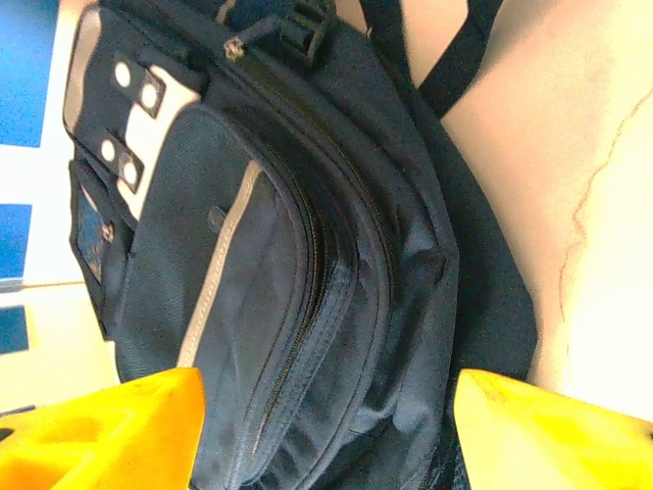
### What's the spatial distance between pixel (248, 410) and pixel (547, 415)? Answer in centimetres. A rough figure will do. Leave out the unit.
16

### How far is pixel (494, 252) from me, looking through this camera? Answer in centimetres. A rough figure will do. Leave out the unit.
20

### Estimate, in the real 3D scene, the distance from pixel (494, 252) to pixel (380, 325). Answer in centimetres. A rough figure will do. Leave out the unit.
7

